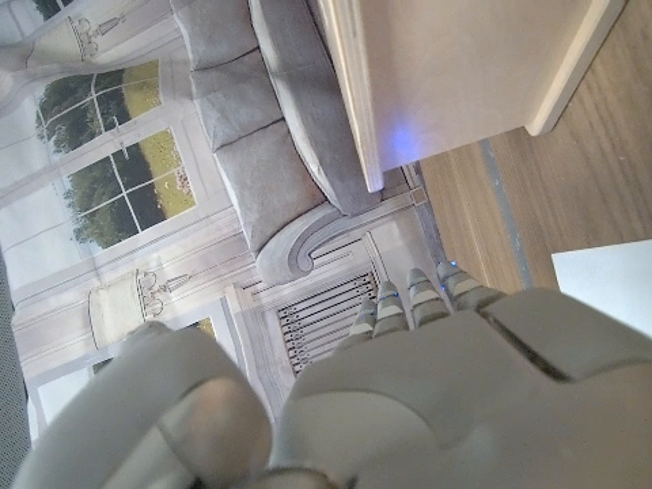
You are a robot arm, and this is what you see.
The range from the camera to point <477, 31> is 0.130 m.
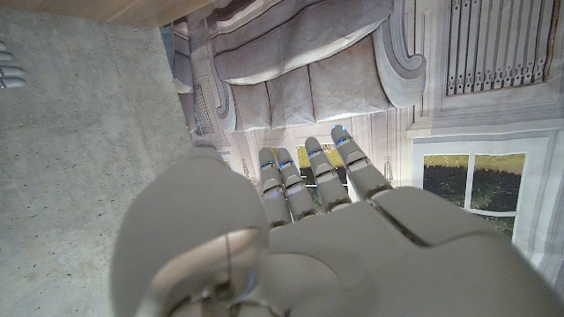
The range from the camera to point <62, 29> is 0.586 m.
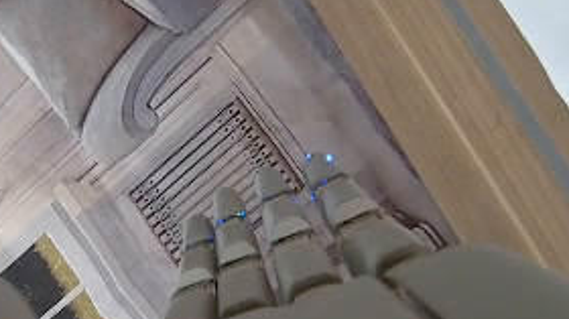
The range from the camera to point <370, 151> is 0.610 m.
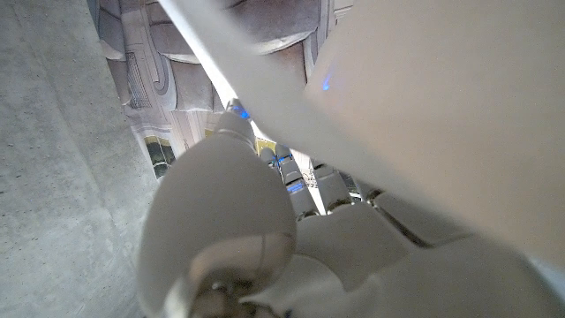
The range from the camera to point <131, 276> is 1.078 m.
